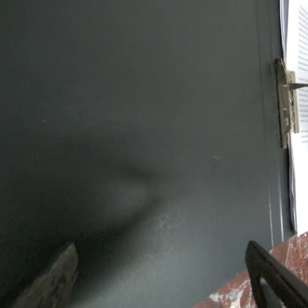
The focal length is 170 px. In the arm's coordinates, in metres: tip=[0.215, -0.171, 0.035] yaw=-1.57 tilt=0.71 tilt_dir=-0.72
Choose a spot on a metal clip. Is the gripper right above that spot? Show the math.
Metal clip: pixel (285, 107)
Where the gripper would land: (139, 235)
Gap right in the image ~ 0.183 m
Gap up in the image ~ 0.108 m
Image right, in the arm's axes = (cos(yaw), sin(yaw)) = (cos(-1.57), sin(-1.57)) = (0.001, -1.000)
Image up, in the arm's axes = (-sin(yaw), cos(yaw)) = (1.000, 0.001)
Move = gap right * image right + gap up * image up = 0.183 * (0.001, -1.000) + 0.108 * (1.000, 0.001) = (0.108, -0.183) m
Goal = tip + move = (0.215, -0.171) + (0.108, -0.183) = (0.323, -0.354) m
Length of the move = sqrt(0.108**2 + (-0.183)**2) = 0.212 m
Lined up (within 0.02 m)? 0.212 >= 0.02, so no
